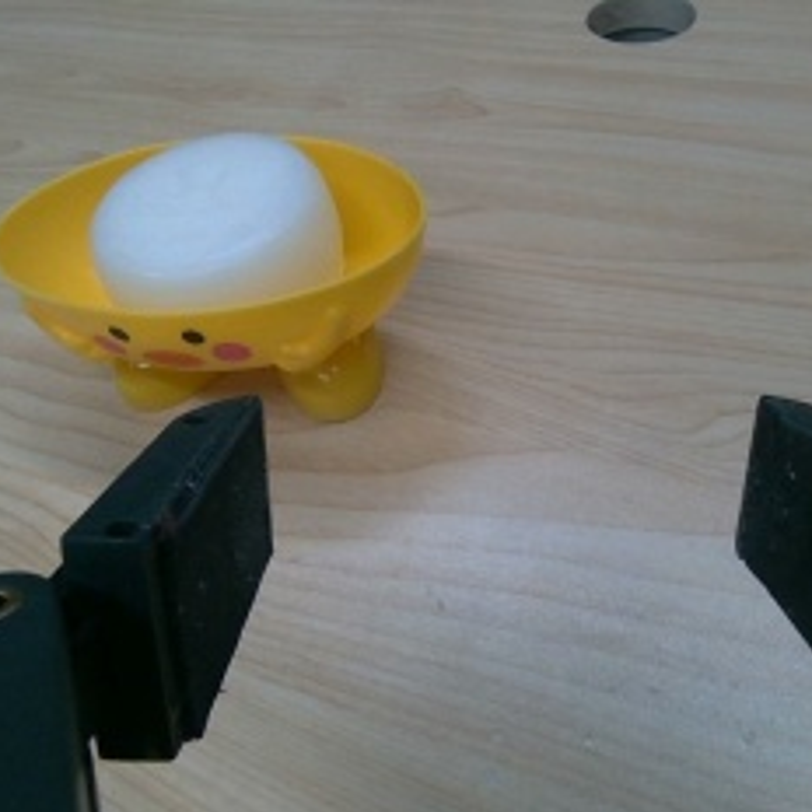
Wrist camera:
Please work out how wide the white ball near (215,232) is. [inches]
about 2.4 in
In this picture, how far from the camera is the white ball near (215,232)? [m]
about 0.191 m
